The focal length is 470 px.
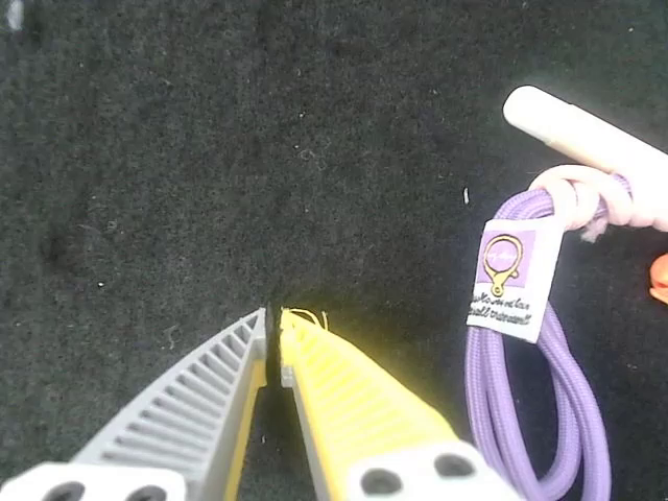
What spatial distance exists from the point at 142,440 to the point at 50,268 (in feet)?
0.302

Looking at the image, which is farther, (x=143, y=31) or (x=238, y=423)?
(x=143, y=31)

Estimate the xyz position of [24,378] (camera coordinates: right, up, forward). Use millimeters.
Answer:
(-94, -42, 151)

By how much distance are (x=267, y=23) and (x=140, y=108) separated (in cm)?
5.1

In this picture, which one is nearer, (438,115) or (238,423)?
(238,423)

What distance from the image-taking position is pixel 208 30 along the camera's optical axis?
0.159 meters

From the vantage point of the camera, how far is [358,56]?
0.527 feet

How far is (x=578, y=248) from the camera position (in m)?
0.157

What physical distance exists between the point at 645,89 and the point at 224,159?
0.144 meters

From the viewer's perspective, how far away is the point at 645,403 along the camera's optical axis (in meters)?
0.155

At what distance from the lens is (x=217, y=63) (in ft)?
0.522

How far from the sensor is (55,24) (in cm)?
15.8

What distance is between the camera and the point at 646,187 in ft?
0.448

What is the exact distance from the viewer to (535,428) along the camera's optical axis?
0.156 meters

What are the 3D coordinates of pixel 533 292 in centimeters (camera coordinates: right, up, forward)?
(5.8, -1.3, 12.9)

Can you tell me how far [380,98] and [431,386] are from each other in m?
0.096

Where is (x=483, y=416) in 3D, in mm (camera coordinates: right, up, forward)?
(44, -46, 128)

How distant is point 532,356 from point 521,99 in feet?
0.273

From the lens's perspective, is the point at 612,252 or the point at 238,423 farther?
the point at 612,252

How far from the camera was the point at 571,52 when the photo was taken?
0.162 metres

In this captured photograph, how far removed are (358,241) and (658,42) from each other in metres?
0.123
